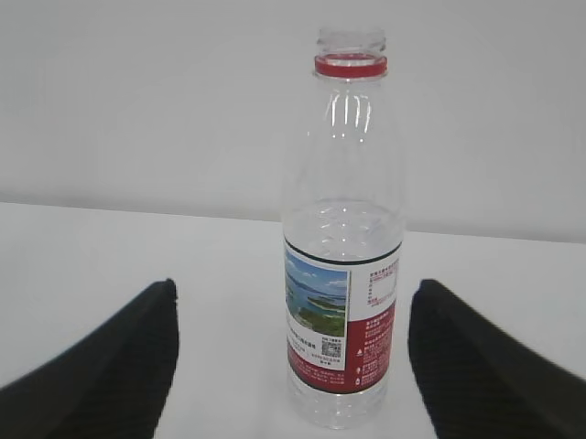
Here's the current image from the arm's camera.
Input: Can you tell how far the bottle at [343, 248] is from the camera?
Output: 21.0 cm, roughly.
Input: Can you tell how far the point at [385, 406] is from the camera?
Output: 28.5 cm, roughly.
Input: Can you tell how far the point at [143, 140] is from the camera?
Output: 49.7 cm, roughly.
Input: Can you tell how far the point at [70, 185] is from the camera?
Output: 54.1 cm, roughly.
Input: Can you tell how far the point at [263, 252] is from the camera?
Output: 43.8 cm, roughly.
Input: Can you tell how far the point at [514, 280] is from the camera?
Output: 39.5 cm, roughly.
